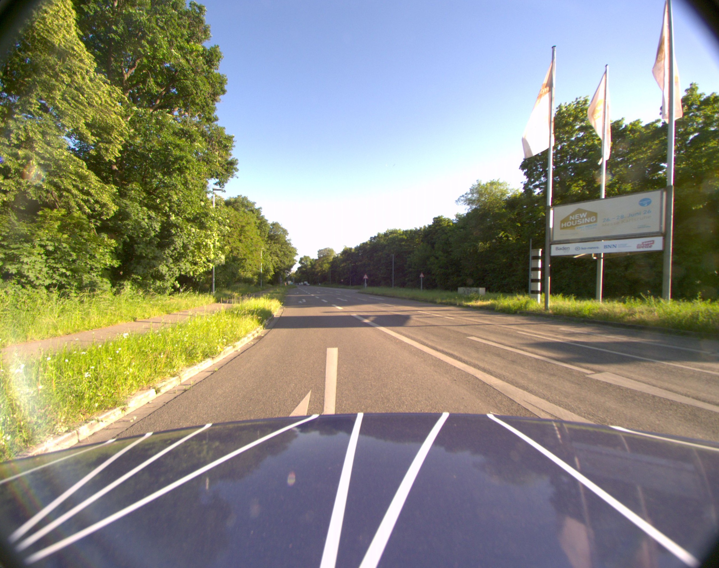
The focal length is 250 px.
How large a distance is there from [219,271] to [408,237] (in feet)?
167

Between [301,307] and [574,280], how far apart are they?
2611 cm

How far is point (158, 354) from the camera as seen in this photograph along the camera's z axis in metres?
5.13

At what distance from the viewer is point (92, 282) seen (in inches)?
417

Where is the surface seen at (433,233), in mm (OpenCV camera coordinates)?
(16762, -12483, 58629)

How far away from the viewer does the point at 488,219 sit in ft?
133

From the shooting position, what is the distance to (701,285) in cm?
1965

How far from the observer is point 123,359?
435 centimetres

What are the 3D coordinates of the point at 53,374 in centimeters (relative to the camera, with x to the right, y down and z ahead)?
(-417, 119, 343)

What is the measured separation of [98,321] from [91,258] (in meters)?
3.91

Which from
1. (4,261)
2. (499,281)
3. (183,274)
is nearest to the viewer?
(4,261)

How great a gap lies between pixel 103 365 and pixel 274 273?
63848 mm

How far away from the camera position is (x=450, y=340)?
7.10m

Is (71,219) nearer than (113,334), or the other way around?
(113,334)

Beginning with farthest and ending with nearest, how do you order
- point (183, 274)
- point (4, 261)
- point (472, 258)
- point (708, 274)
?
point (472, 258) → point (708, 274) → point (183, 274) → point (4, 261)

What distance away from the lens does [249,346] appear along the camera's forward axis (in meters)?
7.13

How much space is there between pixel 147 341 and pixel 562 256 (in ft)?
46.4

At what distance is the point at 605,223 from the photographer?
9547 millimetres

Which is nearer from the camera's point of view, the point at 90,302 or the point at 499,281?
the point at 90,302

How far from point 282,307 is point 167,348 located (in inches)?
488

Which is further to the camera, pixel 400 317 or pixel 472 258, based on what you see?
pixel 472 258

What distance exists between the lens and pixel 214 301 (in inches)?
689

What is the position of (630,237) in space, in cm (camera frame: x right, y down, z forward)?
(975, -177, 911)
